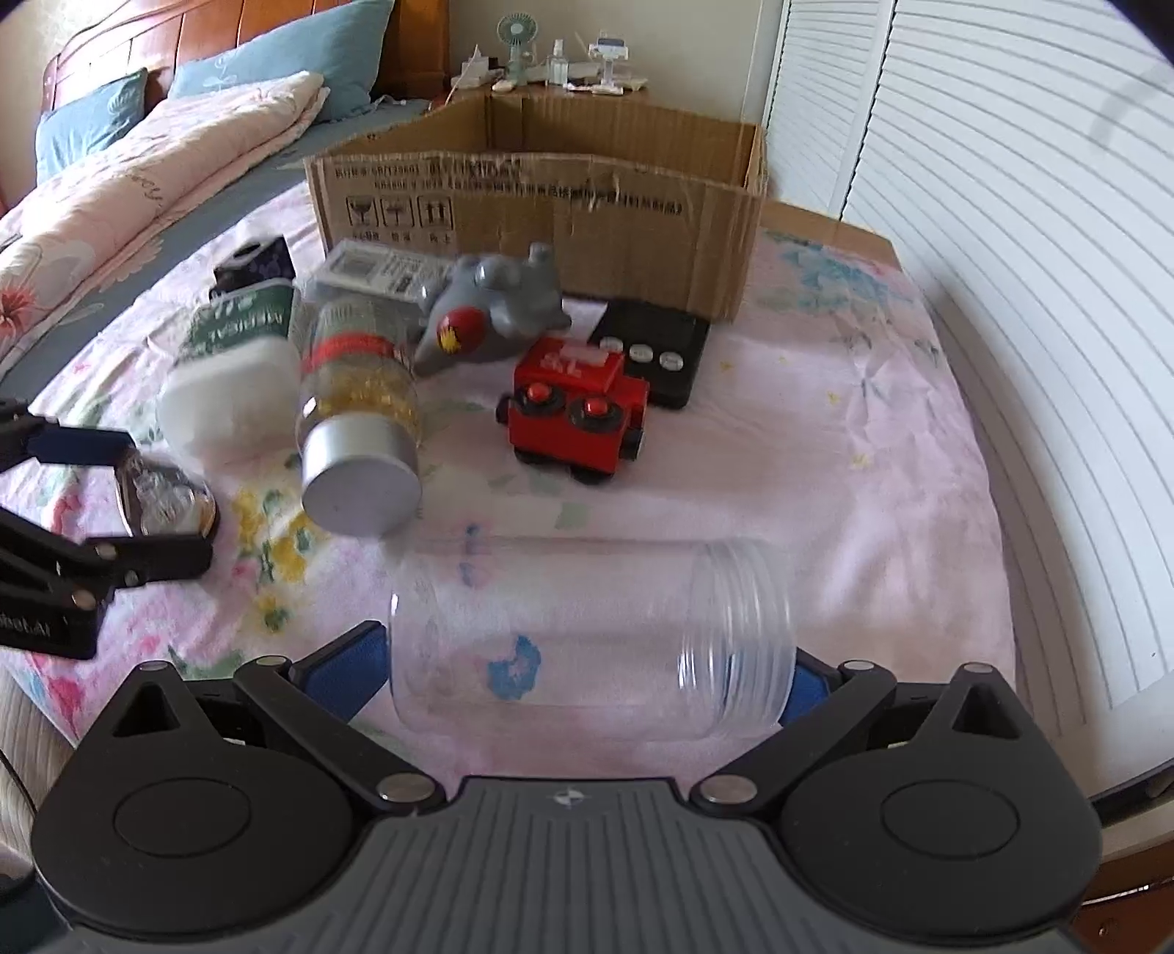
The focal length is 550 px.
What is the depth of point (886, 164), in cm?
51.5
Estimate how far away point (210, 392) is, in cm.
17.6
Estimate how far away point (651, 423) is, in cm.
22.3
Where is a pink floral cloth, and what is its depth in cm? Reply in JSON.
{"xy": [825, 435], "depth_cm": 22.2}
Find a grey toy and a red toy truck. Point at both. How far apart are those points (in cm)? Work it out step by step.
Grey toy: at (495, 306), depth: about 18.6 cm
Red toy truck: at (572, 409), depth: about 18.6 cm
Offset across the image: about 4.7 cm
Depth offset = 18.6 - 18.6 = 0.0 cm
Straight-line distance = sqrt(offset across the image^2 + depth offset^2) = sqrt(4.7^2 + 0.0^2) = 4.7 cm
